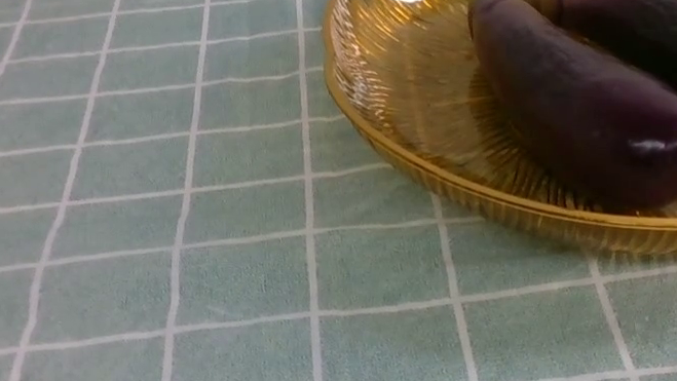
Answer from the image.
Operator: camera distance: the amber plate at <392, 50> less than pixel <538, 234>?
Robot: nope
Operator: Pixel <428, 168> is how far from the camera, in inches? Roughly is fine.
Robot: It's about 12in away.
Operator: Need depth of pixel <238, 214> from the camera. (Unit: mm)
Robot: The camera is 353mm from pixel <238, 214>.
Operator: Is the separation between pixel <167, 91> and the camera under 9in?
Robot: nope
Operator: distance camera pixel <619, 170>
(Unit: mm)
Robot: Roughly 301mm.
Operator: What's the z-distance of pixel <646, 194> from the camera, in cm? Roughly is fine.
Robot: About 30cm from the camera.
